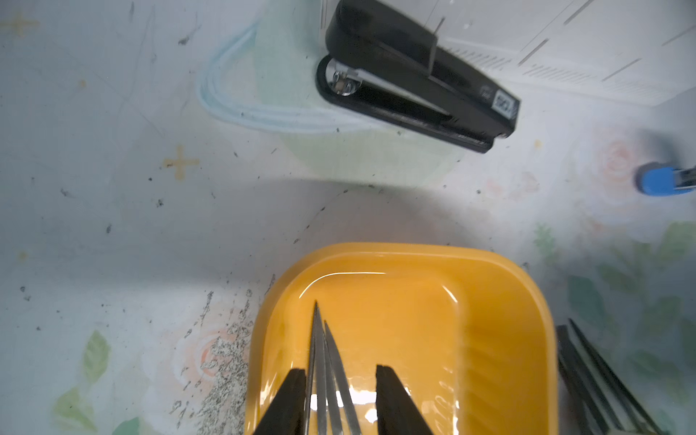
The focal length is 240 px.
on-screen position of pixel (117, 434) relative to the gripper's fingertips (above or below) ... Below.
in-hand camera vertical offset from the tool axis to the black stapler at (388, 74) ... Up: 4.0in.
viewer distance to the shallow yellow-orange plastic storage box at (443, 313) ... 7.6in.
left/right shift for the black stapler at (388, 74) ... Right: 1.2in.
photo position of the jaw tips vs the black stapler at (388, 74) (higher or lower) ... Lower.
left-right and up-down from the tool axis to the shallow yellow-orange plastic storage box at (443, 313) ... Right: 3.2in and down: 2.1in.
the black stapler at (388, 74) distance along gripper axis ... 4.6in.
